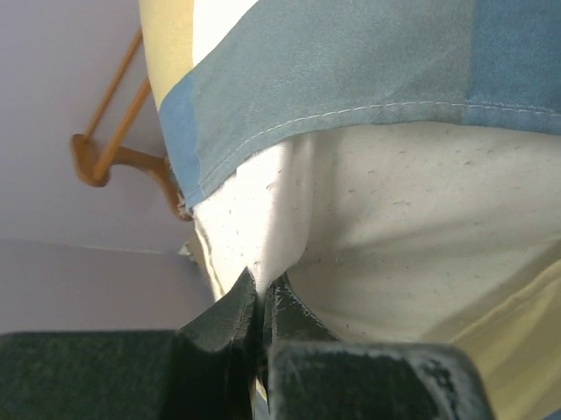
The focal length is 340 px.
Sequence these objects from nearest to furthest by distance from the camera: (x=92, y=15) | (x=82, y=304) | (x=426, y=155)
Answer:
(x=426, y=155)
(x=92, y=15)
(x=82, y=304)

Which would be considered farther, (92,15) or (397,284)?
(92,15)

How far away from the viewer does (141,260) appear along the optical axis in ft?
2.344

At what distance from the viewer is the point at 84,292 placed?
22.44 inches

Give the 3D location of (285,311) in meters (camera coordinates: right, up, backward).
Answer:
(0.000, -0.026, -0.090)

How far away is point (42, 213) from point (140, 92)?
12.08 inches

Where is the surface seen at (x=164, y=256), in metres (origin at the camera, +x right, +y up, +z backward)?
(-0.273, -0.099, -0.771)

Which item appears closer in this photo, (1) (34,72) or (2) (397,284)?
(2) (397,284)

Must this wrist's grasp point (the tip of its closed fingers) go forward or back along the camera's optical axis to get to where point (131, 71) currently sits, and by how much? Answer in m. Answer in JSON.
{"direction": "forward", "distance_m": 0.322}

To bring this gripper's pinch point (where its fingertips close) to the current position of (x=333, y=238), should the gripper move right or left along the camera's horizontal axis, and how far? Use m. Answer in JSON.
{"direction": "right", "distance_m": 0.029}

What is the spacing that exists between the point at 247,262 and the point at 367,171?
2.39 inches

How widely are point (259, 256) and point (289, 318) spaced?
0.038 metres

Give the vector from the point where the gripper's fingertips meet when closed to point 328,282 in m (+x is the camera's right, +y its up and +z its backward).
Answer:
(0.028, -0.007, -0.008)

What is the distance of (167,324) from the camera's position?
62.2cm

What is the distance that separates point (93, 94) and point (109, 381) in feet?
1.813

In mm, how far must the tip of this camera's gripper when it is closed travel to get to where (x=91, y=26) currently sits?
454

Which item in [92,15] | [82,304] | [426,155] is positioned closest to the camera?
[426,155]

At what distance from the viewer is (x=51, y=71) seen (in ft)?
1.441

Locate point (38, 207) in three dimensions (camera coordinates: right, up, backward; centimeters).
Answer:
(-40.4, 0.9, -55.1)

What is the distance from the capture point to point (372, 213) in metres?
0.145

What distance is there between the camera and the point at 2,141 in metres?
0.463

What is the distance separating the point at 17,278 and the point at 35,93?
282 mm

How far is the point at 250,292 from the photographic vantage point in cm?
10.6

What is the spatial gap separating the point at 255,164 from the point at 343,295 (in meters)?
0.077

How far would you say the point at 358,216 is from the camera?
0.146 metres

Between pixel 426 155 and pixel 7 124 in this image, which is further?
pixel 7 124

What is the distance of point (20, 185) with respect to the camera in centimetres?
51.5
